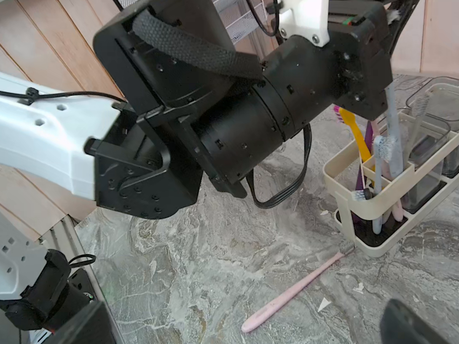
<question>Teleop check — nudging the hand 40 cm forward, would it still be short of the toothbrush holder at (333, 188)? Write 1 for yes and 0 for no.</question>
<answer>0</answer>
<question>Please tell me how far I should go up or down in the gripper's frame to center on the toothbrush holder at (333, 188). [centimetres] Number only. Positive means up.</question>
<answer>-10.4</answer>
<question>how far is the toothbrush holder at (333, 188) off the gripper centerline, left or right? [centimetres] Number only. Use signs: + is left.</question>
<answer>-10.7</answer>
